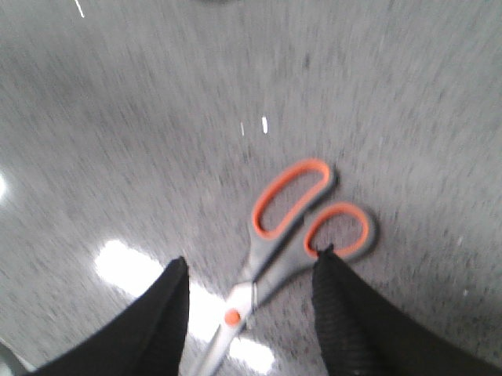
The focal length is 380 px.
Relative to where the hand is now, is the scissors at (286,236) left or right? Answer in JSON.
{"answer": "right"}

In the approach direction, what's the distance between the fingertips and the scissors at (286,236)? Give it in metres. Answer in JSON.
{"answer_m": 0.130}

